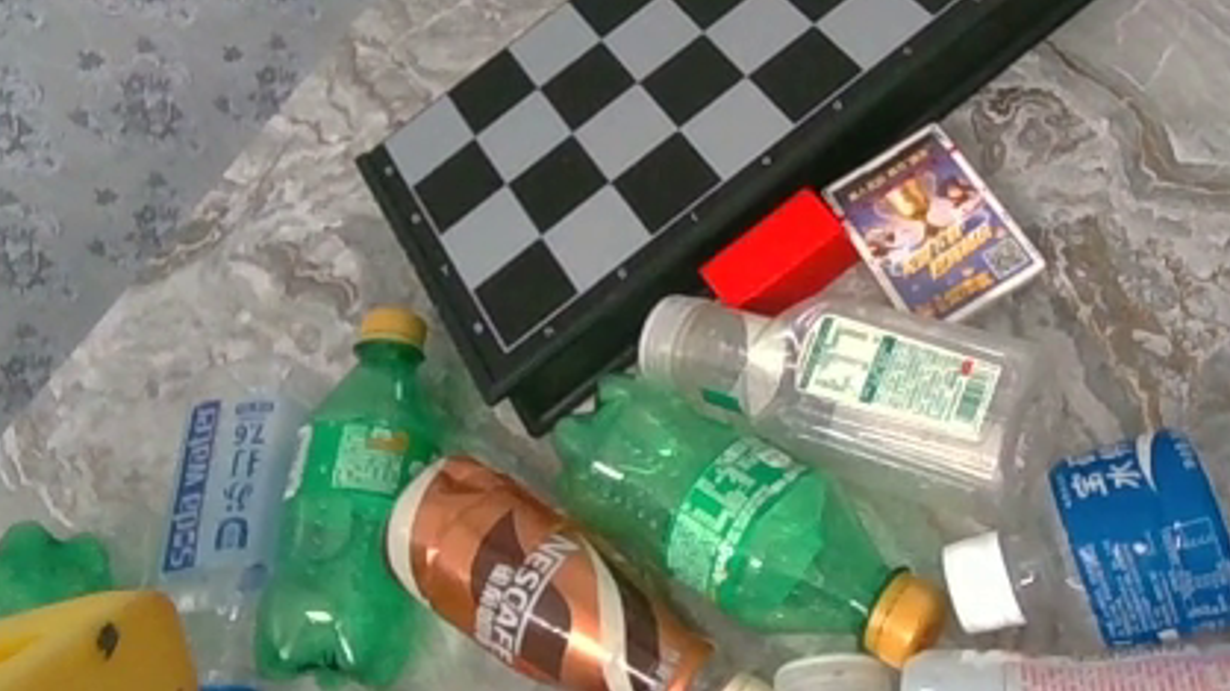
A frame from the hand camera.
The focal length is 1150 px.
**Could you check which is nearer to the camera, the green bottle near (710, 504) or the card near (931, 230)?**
green bottle

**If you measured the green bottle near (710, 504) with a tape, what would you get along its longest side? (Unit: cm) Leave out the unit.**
15.8

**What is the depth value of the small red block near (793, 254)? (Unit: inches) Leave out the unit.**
19.2

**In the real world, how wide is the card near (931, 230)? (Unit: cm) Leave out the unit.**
5.9

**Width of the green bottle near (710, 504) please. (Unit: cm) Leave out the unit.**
5.5

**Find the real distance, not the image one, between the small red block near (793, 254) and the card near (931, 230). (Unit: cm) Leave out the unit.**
5.9

